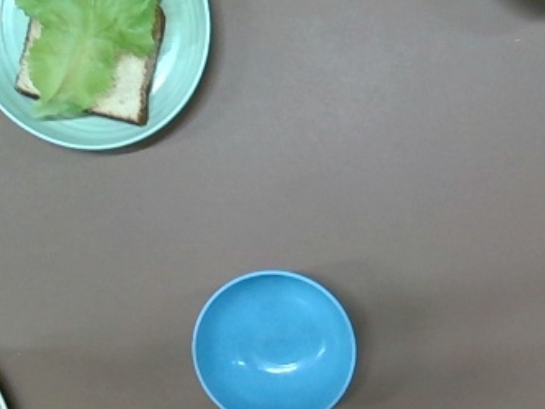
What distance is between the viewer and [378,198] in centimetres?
55.2

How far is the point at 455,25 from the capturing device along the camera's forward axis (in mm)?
537

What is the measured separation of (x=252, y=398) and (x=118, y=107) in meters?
0.268

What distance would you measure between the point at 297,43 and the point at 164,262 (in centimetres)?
22.1

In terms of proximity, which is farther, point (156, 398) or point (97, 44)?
point (156, 398)

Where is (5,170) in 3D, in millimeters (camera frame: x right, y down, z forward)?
(-228, -26, 593)

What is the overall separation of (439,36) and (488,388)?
31.3 cm

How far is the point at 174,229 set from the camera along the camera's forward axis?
576 mm

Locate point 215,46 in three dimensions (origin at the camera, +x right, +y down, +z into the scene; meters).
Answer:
(-0.045, -0.130, 0.565)

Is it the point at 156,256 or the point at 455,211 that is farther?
the point at 156,256

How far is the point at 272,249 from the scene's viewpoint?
566 mm

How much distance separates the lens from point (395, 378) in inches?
21.92

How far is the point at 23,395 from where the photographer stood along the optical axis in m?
0.601

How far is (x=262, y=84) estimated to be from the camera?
0.561 metres

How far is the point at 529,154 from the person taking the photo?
1.749 ft

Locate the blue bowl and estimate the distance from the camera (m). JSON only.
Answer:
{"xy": [275, 349], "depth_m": 0.560}

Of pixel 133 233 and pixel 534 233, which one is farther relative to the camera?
pixel 133 233

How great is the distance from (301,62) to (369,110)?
0.226ft
